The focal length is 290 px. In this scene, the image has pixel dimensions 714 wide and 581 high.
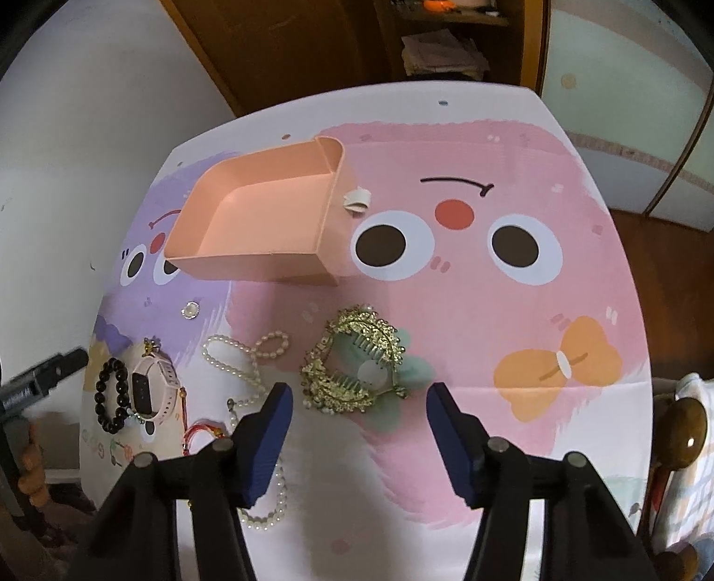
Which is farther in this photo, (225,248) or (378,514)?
(225,248)

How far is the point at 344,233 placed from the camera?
23.0 centimetres

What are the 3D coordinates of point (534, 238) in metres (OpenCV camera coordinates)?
(0.148, -0.046, 0.204)

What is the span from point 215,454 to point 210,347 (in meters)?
0.187

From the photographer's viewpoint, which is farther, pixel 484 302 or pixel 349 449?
pixel 484 302

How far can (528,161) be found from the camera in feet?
0.788

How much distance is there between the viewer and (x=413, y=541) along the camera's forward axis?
13.1 centimetres

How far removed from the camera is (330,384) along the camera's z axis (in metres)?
0.187

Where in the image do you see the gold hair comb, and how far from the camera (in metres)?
(356, 361), 0.195 metres

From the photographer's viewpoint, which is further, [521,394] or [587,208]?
[587,208]

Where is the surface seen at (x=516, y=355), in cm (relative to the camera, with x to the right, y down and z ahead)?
(10.9, 4.3, 17.1)

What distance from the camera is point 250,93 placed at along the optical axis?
1186 mm

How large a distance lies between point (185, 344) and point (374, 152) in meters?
0.275

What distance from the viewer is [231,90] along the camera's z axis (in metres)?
1.145

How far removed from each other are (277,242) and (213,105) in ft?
4.625

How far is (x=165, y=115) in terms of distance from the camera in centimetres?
82.5

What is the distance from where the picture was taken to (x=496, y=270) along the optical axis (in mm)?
200

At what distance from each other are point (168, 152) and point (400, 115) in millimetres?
1071
